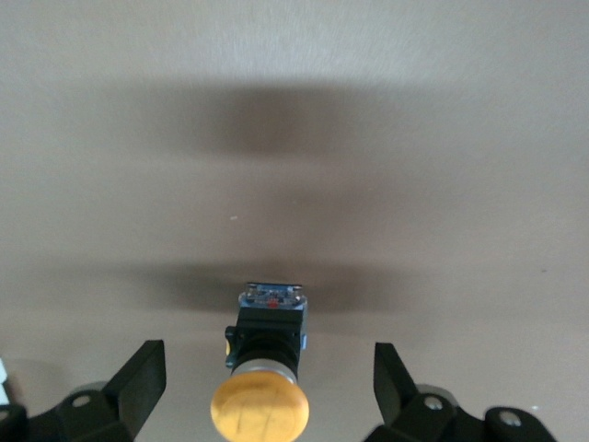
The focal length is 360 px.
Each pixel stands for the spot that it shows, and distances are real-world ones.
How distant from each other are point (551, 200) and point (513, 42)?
0.083m

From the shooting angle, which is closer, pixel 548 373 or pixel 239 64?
pixel 239 64

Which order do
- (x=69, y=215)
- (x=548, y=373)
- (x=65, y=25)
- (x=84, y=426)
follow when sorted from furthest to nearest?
(x=548, y=373) → (x=69, y=215) → (x=65, y=25) → (x=84, y=426)

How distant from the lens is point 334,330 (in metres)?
0.215

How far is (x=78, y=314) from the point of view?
0.211 metres

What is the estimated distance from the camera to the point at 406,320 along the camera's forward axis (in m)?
0.212

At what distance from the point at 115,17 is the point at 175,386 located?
21.1 centimetres

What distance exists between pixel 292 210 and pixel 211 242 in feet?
0.157

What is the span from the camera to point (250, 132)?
0.174 metres

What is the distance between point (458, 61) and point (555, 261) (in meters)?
0.125

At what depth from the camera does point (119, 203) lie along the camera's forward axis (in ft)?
0.613

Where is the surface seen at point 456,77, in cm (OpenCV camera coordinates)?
(7.5, -6.8, 16.5)

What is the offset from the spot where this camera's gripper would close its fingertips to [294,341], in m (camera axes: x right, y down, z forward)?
(0.009, -0.003, 0.008)

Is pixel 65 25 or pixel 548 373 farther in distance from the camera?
pixel 548 373

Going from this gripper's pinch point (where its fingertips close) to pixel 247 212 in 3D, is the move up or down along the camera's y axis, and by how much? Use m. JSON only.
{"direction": "up", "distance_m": 0.065}

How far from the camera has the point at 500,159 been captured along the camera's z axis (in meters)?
0.178

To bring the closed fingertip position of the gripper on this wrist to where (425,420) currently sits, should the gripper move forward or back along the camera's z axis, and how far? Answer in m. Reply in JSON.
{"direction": "back", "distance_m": 0.066}

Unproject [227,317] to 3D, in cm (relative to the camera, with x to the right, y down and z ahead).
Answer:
(-4.1, 5.6, 21.1)

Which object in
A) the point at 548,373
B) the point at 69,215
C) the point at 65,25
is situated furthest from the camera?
the point at 548,373

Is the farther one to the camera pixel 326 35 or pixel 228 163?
pixel 228 163

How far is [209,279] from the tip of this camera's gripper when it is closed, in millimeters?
61

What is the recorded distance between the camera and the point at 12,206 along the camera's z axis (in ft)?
0.614

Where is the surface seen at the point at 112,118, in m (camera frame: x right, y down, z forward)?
(-0.089, -0.050, 0.171)

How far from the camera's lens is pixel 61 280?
203 millimetres

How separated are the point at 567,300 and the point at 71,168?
28.5 centimetres

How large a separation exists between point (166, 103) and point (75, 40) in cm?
4.6

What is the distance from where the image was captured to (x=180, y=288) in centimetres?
20.5
